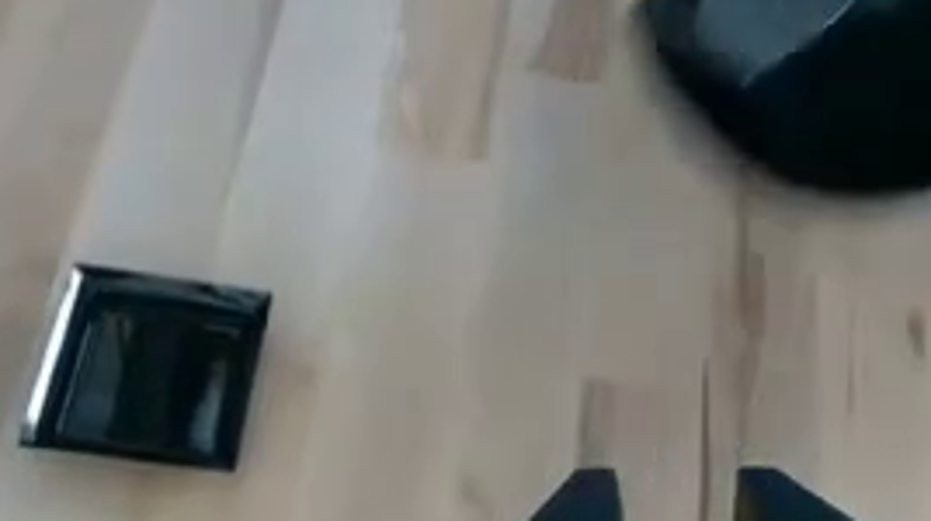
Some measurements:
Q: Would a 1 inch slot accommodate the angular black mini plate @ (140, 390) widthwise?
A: no
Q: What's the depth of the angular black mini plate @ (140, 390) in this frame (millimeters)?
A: around 346 millimeters
